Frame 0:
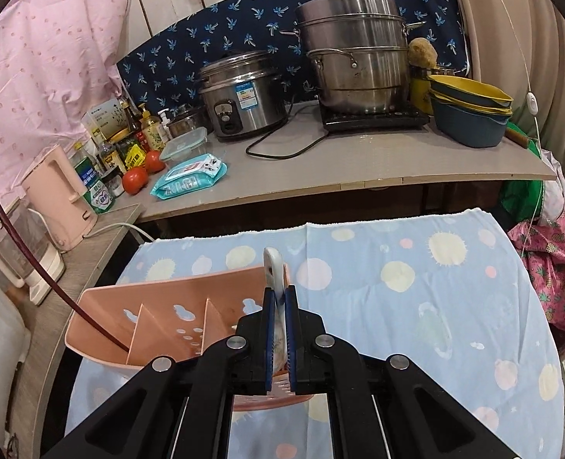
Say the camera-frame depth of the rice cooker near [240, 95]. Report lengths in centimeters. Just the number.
58.1
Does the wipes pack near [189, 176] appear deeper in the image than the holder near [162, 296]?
Yes.
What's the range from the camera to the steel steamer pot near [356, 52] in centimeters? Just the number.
40.1
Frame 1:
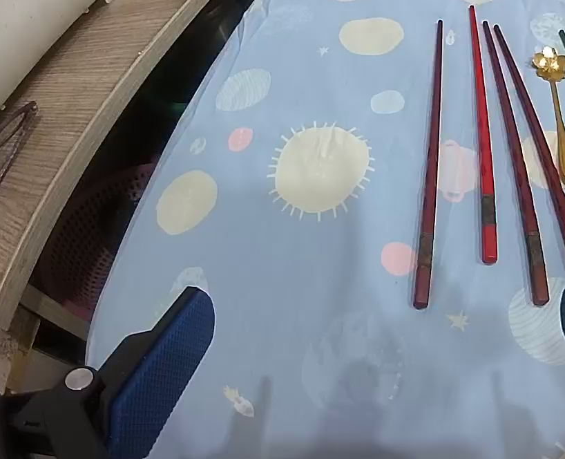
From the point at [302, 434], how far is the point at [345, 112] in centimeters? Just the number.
20.2
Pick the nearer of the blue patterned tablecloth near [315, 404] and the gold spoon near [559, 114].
blue patterned tablecloth
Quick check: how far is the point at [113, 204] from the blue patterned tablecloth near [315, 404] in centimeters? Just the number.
44.8
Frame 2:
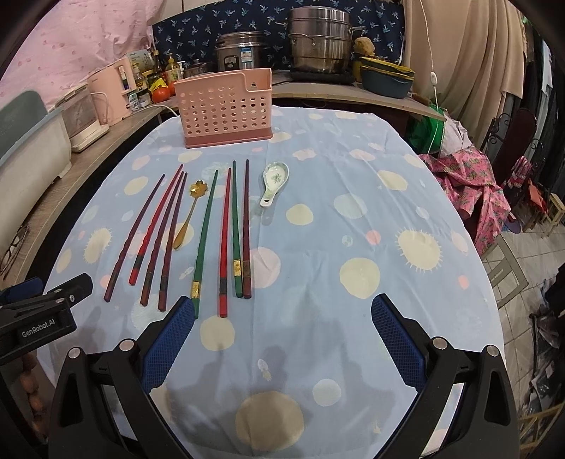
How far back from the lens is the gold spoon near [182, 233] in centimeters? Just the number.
25.2
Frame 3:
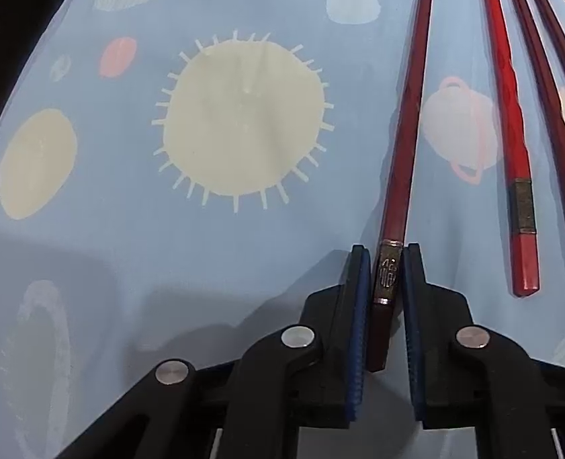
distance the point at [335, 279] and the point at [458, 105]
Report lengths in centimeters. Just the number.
7.8
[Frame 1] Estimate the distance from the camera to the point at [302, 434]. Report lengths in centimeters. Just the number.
18.6
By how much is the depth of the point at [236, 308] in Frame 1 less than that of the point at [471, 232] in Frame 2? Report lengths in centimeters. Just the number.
40.9
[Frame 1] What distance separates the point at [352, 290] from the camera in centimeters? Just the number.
21.5
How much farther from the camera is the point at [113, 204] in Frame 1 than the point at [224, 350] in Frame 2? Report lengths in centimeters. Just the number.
38.4
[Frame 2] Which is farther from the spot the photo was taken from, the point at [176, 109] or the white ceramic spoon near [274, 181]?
point at [176, 109]
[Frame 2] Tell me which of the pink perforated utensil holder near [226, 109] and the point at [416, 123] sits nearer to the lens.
pink perforated utensil holder near [226, 109]
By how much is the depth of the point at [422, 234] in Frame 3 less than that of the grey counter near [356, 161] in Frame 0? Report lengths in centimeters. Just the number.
32.2
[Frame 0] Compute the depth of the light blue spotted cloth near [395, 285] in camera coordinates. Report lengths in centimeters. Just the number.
26.1
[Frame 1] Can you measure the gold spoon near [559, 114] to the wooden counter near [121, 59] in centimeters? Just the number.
34.0
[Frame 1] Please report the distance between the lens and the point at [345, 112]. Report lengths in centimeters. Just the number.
27.6
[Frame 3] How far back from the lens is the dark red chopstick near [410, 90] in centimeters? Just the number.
14.0
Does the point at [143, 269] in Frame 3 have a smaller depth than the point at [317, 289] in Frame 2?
Yes.
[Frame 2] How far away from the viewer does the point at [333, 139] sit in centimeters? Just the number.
40.7
